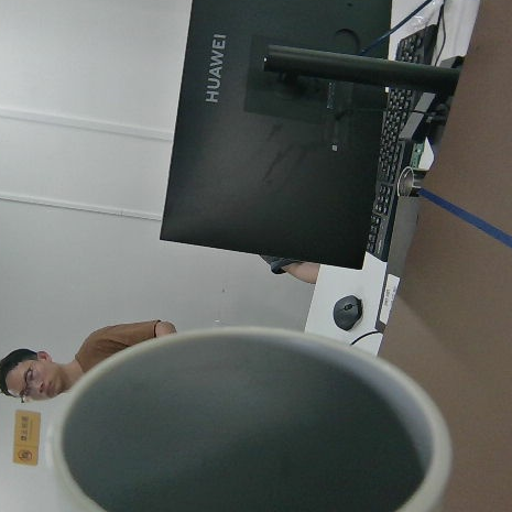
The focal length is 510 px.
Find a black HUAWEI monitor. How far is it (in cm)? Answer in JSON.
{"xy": [284, 127], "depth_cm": 77.1}
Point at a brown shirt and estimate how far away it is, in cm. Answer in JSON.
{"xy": [89, 357], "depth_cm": 204.4}
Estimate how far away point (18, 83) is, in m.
2.473
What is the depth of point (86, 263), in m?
2.729
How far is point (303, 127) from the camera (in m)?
0.774
